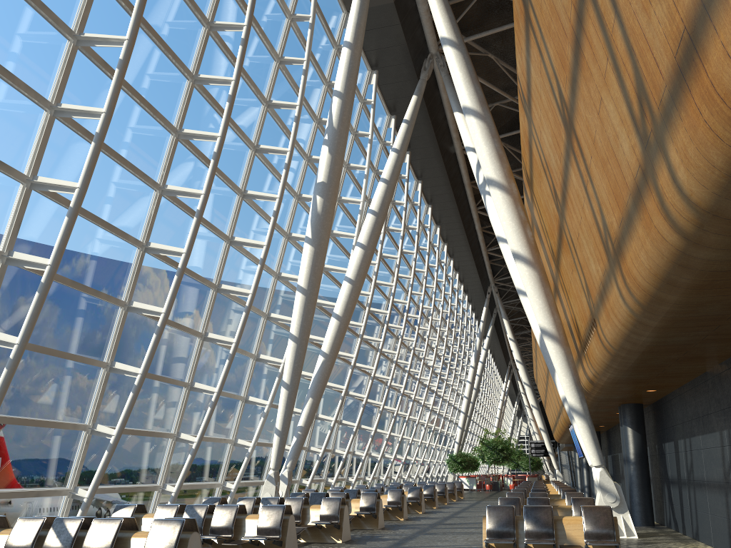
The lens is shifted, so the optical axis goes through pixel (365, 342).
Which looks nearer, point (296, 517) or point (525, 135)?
point (525, 135)

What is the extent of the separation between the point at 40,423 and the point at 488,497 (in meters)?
26.8

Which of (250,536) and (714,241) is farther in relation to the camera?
(250,536)

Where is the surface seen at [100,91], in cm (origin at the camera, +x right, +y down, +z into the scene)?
(-414, -391, 981)

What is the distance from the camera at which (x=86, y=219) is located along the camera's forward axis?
10041mm

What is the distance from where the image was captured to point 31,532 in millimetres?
7535

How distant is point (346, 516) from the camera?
12874 millimetres

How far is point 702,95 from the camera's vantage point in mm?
3651

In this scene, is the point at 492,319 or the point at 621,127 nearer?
the point at 621,127

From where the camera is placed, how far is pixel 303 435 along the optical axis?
1615 cm

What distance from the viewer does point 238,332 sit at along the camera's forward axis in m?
13.5

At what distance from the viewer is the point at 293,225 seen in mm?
17161

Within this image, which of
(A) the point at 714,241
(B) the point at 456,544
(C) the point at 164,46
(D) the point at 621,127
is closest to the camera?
(A) the point at 714,241

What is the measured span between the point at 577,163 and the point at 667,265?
2424mm

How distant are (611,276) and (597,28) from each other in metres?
3.27

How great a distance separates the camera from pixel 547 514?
359 inches

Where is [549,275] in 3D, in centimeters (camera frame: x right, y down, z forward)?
(416, -152, 1426)

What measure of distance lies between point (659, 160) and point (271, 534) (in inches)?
299

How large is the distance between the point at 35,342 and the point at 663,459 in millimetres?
13714

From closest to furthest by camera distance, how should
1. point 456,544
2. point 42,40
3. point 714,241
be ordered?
1. point 714,241
2. point 42,40
3. point 456,544

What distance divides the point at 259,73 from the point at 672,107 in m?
11.8

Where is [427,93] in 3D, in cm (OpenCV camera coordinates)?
(215, -864, 2188)

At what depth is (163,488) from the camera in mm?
13323
